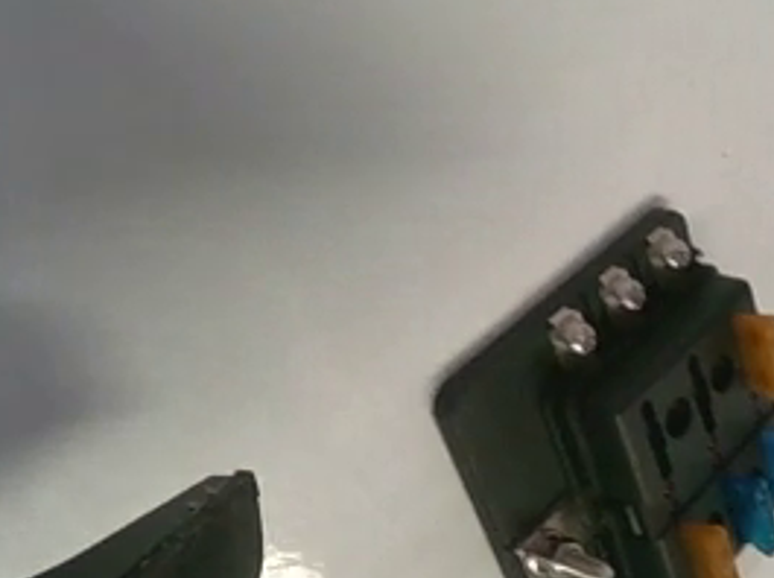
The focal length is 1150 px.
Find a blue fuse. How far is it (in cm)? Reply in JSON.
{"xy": [746, 491], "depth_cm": 23.4}
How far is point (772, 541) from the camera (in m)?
0.238
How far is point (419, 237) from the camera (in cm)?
19.2
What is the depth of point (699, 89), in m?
0.237
